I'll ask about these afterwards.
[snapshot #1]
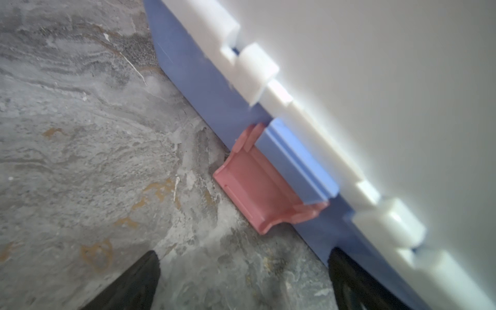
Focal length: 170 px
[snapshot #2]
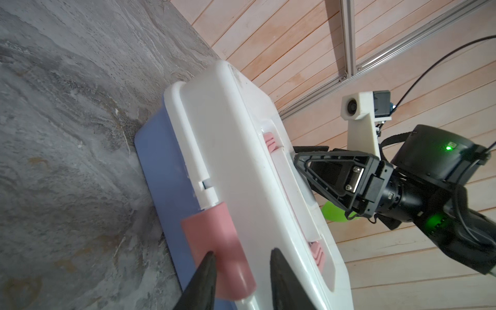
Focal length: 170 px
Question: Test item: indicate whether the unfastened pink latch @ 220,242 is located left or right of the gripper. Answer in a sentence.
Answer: Measured against the claw, the unfastened pink latch @ 220,242 lies left.

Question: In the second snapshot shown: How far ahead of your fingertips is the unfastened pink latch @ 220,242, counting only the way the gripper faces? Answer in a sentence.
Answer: Along where the gripper points, the separation between its tips and the unfastened pink latch @ 220,242 is 0.020 metres.

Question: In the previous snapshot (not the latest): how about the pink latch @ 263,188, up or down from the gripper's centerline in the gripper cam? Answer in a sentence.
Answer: To point right at the pink latch @ 263,188, the image-frame shift for the gripper is up.

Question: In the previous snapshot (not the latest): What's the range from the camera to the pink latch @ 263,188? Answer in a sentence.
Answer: The camera sees the pink latch @ 263,188 at a depth of 0.103 metres.

